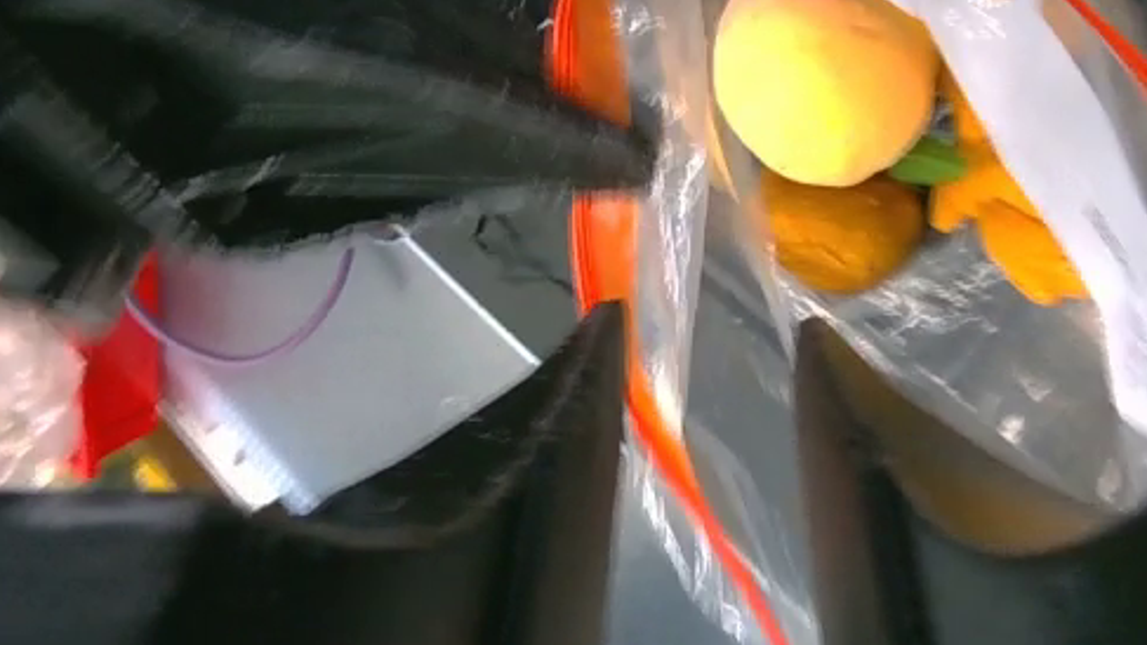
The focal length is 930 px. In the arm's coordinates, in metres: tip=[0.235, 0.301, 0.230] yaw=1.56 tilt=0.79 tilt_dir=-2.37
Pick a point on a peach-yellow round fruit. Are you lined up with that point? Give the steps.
Peach-yellow round fruit: pixel (820, 69)
Spot straight below the gripper: (1078, 86)
Error right in the image ≈ -0.061 m
Error up in the image ≈ 0.011 m
Image right, in the arm's axes = (cos(yaw), sin(yaw)) = (cos(1.56), sin(1.56)) = (0.011, 1.000)
Image up, in the arm's axes = (-sin(yaw), cos(yaw)) = (-1.000, 0.011)
Move = error right × image right + error up × image up = -0.061 × (0.011, 1.000) + 0.011 × (-1.000, 0.011) = (-0.012, -0.061) m
New position = tip + move = (0.235, 0.301) + (-0.012, -0.061) = (0.223, 0.240) m
Length of the move = √((-0.012)² + (-0.061)²) = 0.062 m
Lined up (within 0.02 m)? 0.062 ≥ 0.02, so no
